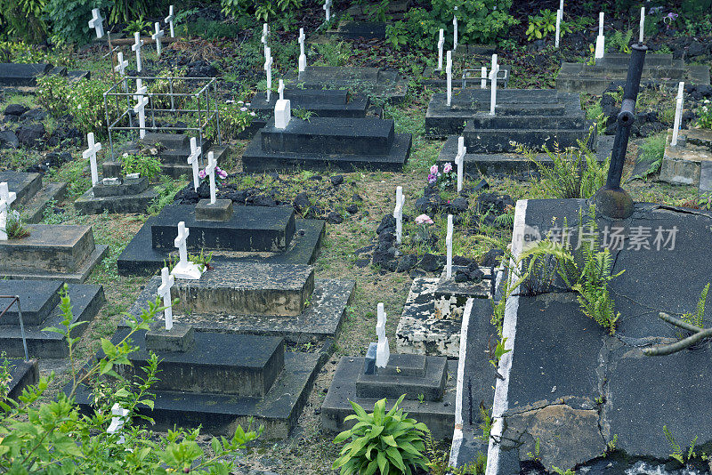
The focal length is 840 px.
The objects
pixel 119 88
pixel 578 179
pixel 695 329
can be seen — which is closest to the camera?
pixel 695 329

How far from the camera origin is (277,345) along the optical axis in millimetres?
8227

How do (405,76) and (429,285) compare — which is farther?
(405,76)

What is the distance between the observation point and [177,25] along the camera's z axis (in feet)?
66.0

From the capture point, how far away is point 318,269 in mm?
10781

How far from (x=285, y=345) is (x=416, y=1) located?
12736 millimetres

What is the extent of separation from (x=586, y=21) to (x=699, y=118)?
20.8ft

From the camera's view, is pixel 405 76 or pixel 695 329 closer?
pixel 695 329

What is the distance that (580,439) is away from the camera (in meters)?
4.11

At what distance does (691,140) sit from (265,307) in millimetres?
6921

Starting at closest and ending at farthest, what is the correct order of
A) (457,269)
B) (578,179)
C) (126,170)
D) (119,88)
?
1. (578,179)
2. (457,269)
3. (126,170)
4. (119,88)

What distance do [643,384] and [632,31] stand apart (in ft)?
48.6

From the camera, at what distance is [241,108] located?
14883mm

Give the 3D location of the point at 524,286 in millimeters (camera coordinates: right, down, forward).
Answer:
(1077, 315, 5379)

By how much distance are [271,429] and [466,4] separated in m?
12.6

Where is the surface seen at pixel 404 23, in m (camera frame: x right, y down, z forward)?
(1.09, -4.79, 18.84)

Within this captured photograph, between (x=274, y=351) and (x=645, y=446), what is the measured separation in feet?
15.4

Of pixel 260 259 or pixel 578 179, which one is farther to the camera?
pixel 260 259

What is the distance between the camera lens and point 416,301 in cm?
924

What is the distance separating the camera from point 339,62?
57.7ft

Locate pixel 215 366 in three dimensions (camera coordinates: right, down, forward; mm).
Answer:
(-1314, 1214, 7898)

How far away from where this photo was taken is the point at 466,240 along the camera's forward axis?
34.7ft

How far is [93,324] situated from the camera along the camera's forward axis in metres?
9.78
